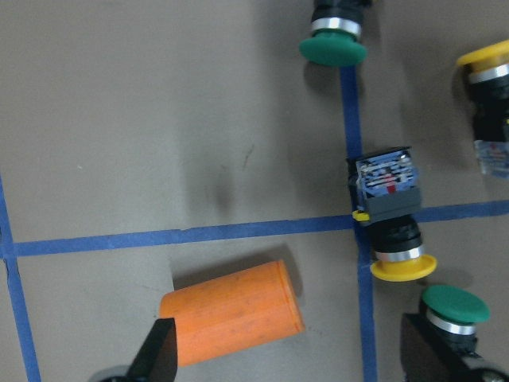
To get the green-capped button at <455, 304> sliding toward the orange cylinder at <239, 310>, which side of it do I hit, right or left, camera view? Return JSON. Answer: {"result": "right"}
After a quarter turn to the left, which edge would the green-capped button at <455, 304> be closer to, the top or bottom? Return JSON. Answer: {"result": "top"}
